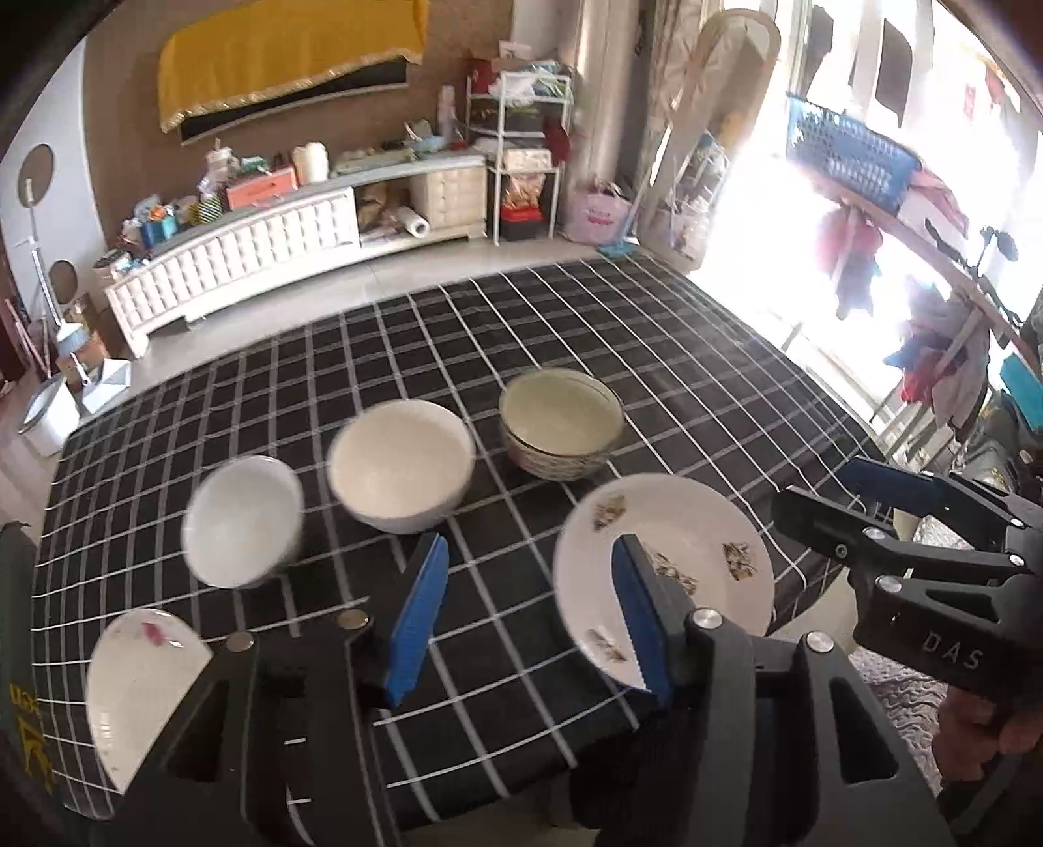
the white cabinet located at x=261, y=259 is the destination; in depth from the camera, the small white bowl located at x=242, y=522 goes farther
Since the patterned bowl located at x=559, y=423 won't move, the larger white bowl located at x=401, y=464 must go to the right in the image to meet it.
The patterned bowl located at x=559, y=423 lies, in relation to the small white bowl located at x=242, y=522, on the right side of it in the image.
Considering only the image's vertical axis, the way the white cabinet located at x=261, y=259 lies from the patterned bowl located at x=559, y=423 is up.
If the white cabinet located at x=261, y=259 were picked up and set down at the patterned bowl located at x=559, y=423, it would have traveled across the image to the right.
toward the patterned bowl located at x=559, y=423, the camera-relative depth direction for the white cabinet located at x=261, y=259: closer
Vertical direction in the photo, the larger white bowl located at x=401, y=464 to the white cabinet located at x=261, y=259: up.
